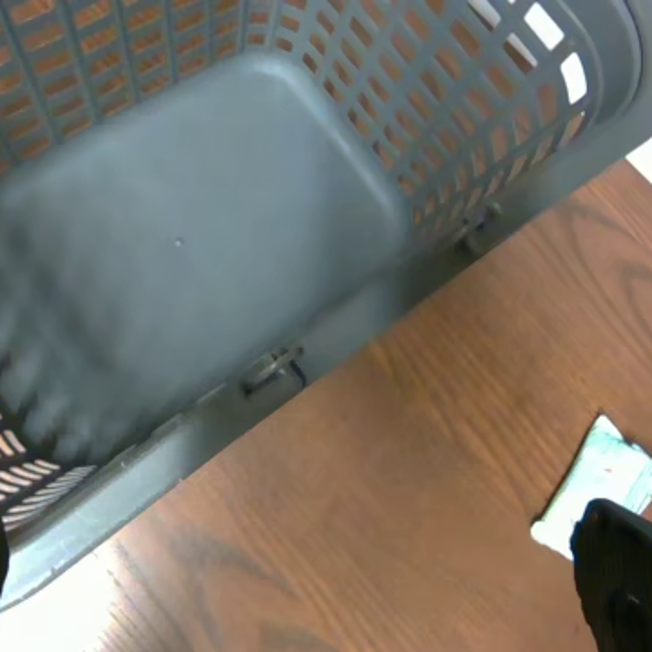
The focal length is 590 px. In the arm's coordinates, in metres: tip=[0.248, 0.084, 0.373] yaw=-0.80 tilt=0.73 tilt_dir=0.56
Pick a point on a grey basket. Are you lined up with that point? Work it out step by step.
Grey basket: pixel (9, 337)
Going straight down, the gripper lands at: (193, 488)
Gap right in the image ~ -0.148 m
Gap up in the image ~ 0.113 m
Image right, in the arm's axes = (cos(yaw), sin(yaw)) = (cos(-0.80), sin(-0.80)) = (0.697, -0.717)
Image up, in the arm's axes = (-sin(yaw), cos(yaw)) = (0.717, 0.697)
Move = gap right * image right + gap up * image up = -0.148 * (0.697, -0.717) + 0.113 * (0.717, 0.697) = (-0.022, 0.185) m
New position = tip + move = (0.248, 0.084) + (-0.022, 0.185) = (0.226, 0.269) m
Length of the move = sqrt((-0.022)**2 + 0.185**2) = 0.186 m
Lined up (within 0.02 m)? 0.186 >= 0.02, so no
